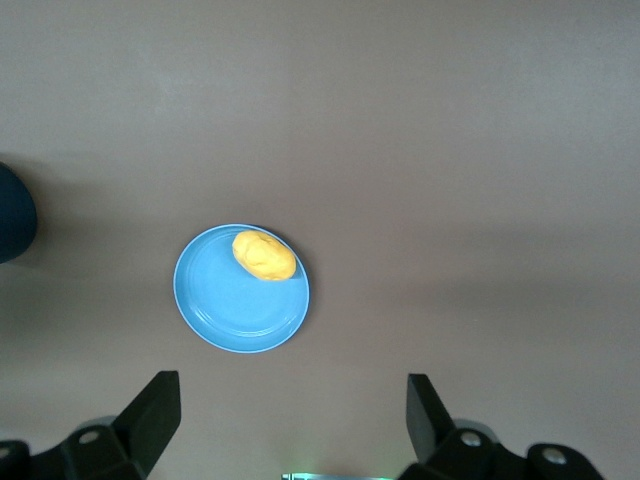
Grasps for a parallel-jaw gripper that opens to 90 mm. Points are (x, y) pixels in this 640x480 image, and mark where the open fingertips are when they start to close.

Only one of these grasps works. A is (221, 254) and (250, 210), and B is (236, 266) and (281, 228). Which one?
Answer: B

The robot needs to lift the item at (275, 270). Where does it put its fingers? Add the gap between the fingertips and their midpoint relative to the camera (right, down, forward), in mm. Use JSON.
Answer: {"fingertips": [[253, 279], [278, 227]], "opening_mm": 83, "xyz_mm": [-78, 17, 533]}

